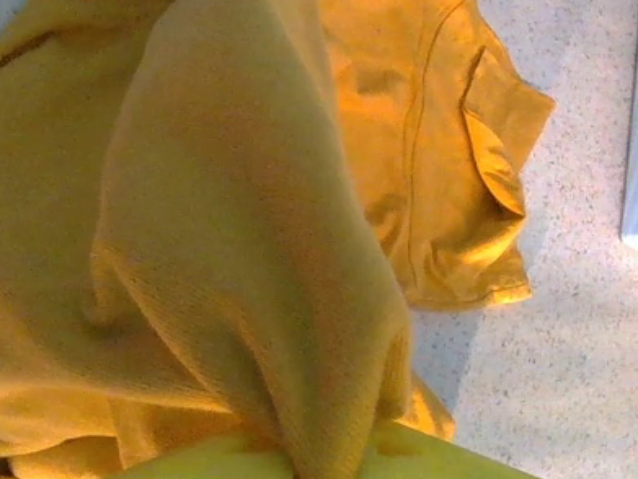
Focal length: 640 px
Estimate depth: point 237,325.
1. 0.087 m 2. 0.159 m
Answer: 1
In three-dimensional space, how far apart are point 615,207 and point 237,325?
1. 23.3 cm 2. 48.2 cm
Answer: 2
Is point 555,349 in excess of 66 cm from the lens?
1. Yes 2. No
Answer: 2
